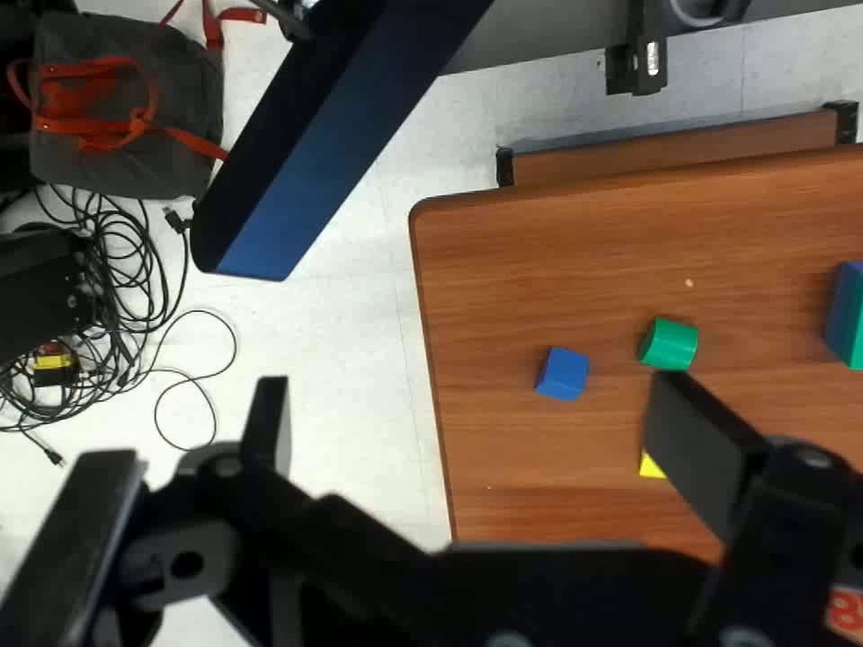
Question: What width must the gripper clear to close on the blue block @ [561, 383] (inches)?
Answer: 1.3 in

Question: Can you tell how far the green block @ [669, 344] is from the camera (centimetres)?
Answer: 47.8 cm

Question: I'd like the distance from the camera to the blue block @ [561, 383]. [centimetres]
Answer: 50.8 cm

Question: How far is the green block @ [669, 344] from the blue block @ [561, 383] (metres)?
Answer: 0.081 m

